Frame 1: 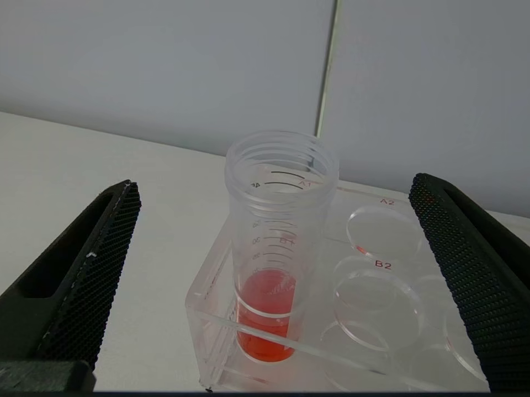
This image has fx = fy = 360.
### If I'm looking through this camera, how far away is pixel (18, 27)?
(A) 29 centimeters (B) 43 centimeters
(A) 29 centimeters

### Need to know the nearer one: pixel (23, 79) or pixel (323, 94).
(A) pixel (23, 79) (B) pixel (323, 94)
(B) pixel (323, 94)

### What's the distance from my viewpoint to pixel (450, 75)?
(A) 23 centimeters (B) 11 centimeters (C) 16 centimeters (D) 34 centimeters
(A) 23 centimeters

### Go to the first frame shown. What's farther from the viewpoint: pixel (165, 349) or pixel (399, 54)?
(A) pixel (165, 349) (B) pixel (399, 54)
(B) pixel (399, 54)

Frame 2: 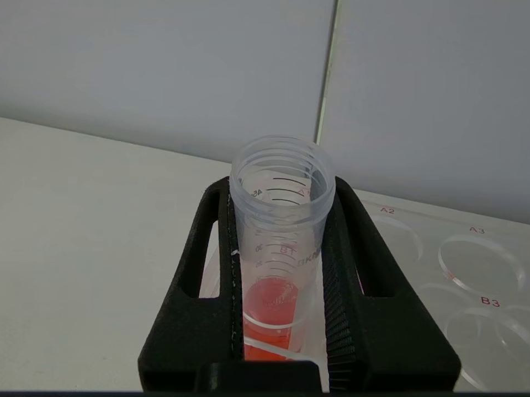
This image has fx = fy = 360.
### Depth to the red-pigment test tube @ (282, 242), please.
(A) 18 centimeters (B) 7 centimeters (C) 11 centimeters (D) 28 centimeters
(C) 11 centimeters

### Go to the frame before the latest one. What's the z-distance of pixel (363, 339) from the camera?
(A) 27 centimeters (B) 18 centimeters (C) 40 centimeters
(B) 18 centimeters

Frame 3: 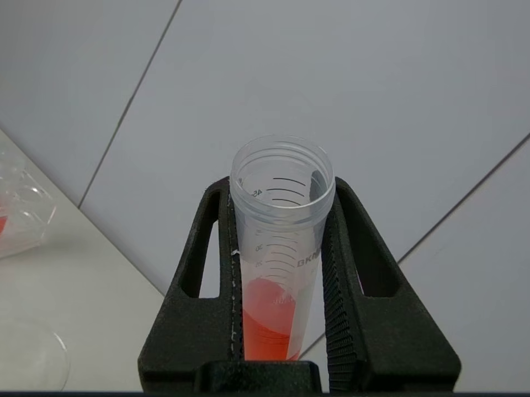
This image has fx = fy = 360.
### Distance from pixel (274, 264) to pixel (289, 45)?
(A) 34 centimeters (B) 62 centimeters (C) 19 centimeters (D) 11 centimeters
(A) 34 centimeters

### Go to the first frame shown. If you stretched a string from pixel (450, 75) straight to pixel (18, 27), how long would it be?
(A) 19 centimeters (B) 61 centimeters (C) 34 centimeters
(C) 34 centimeters

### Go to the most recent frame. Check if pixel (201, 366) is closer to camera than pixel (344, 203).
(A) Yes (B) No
(A) Yes

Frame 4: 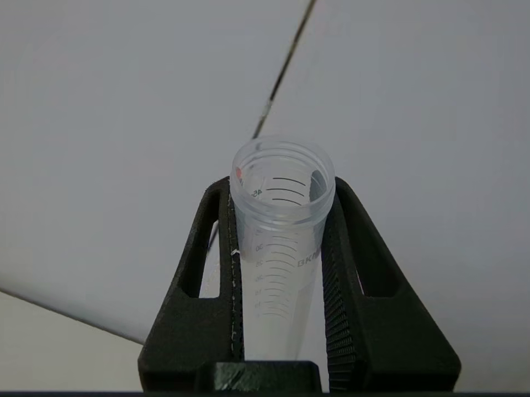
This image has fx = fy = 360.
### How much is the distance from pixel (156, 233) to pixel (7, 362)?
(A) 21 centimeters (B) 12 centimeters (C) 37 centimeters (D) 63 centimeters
(A) 21 centimeters

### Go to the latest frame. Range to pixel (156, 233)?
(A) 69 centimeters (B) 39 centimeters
(B) 39 centimeters

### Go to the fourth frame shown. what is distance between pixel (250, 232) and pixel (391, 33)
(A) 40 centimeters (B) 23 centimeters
(B) 23 centimeters

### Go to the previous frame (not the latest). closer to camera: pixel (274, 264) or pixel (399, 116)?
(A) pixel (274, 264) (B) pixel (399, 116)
(A) pixel (274, 264)

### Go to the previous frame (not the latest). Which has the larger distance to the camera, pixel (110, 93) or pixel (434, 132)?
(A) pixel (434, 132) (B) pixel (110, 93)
(B) pixel (110, 93)

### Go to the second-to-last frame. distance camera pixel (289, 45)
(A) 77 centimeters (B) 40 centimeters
(B) 40 centimeters

